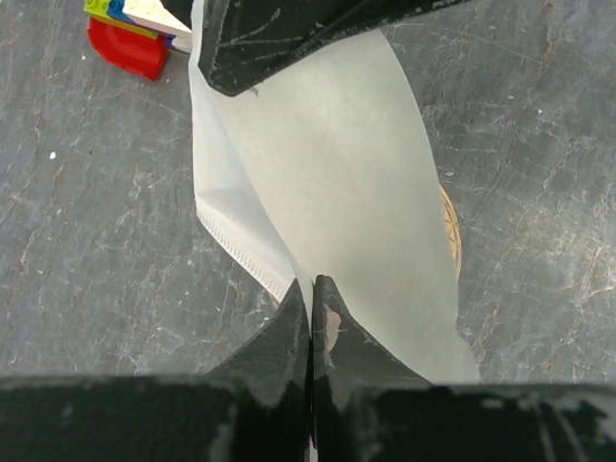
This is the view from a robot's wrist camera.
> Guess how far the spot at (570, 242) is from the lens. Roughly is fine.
Its depth is about 35 cm.
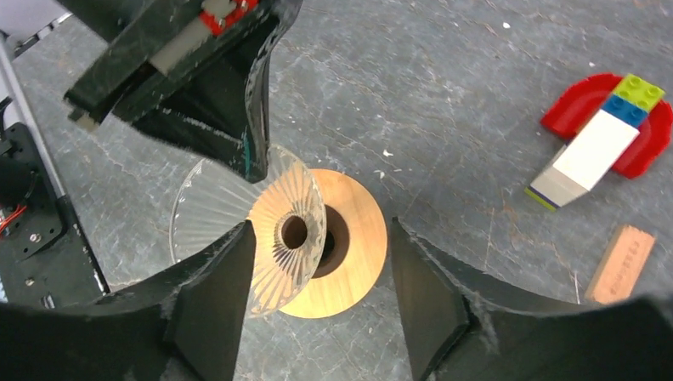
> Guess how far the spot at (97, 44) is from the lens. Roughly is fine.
Its depth is about 53 cm.
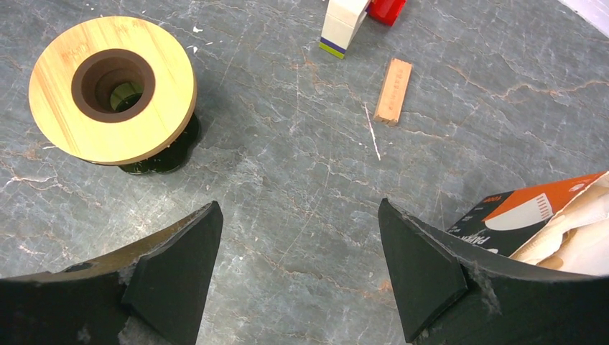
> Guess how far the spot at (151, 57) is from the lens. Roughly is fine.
Its depth is about 24 cm.
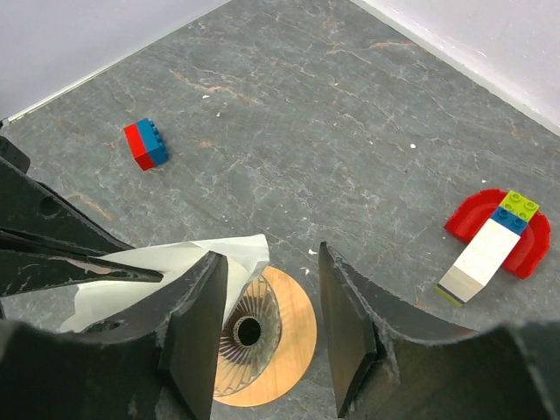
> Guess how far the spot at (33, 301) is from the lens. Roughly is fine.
Its depth is about 47 cm.
